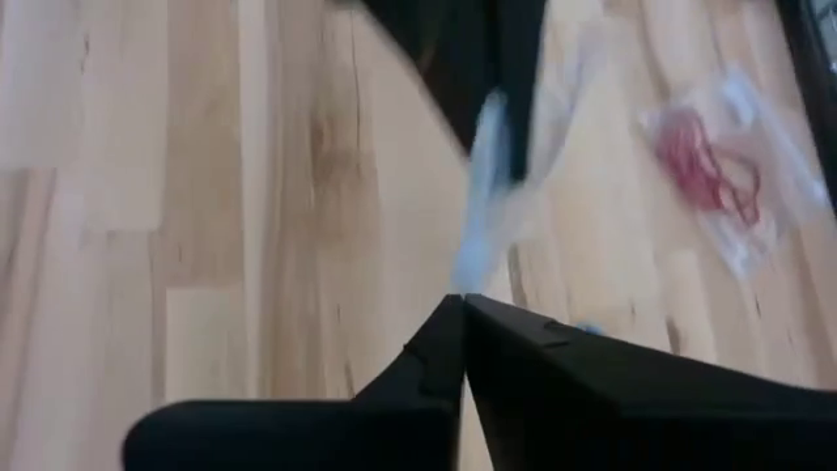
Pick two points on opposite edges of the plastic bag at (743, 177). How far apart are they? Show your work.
Physical span ≈ 15.6 cm
Endpoints: (688, 93), (781, 235)
Span in the image = √((781 - 688)² + (235 - 93)²) = 170 px
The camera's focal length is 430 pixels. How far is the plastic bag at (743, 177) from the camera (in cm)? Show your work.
Distance = focal length × physical span / span in the image = 430 × 15.6 / 170 = 39.5 cm
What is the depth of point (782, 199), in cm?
39.4
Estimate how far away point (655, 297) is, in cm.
33.5
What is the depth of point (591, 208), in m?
0.336
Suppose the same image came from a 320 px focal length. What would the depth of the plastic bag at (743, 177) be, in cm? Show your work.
Distance = focal length × physical span / span in the image = 320 × 15.6 / 170 = 29.4 cm
